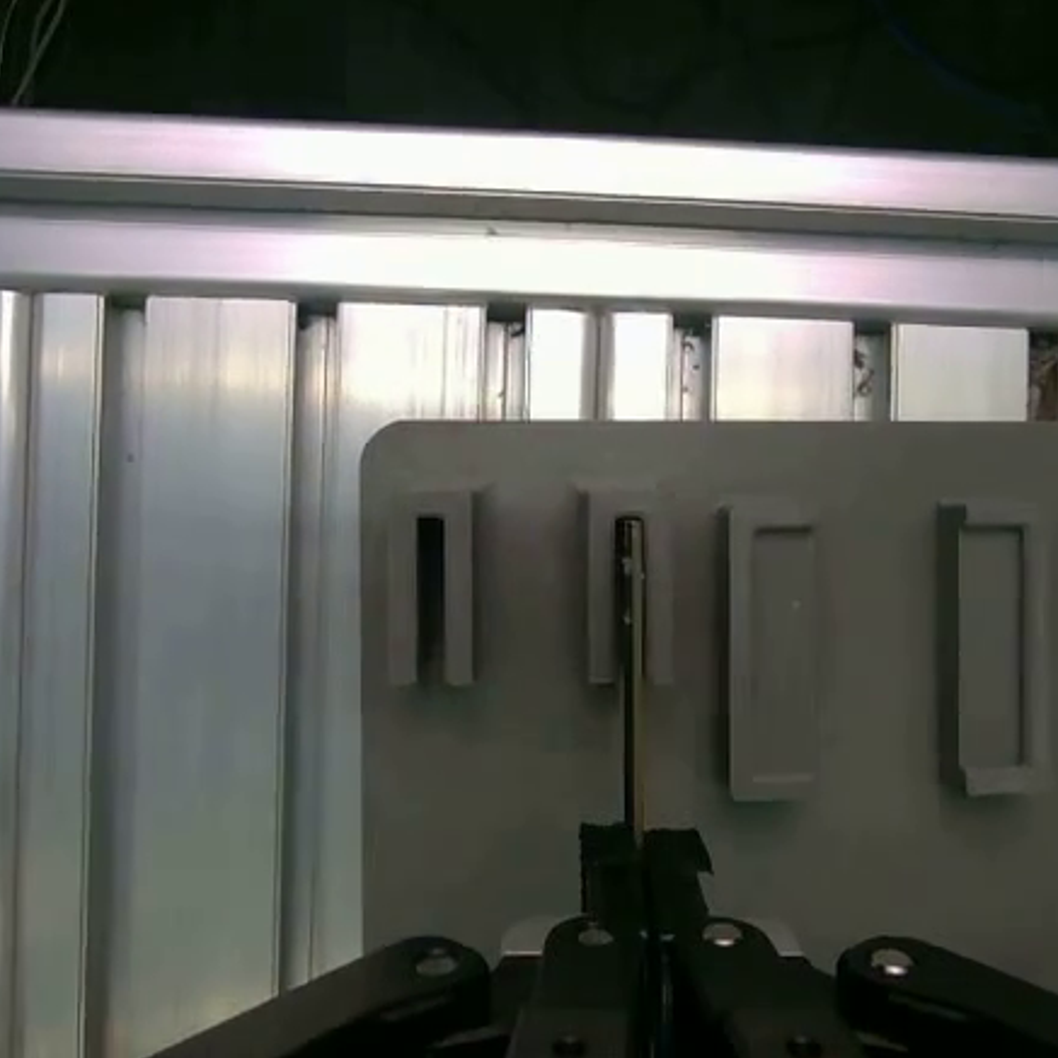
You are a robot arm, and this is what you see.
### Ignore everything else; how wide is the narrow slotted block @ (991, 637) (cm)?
2.0

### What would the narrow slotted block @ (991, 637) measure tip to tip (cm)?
5.7

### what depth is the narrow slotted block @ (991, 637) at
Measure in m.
0.192

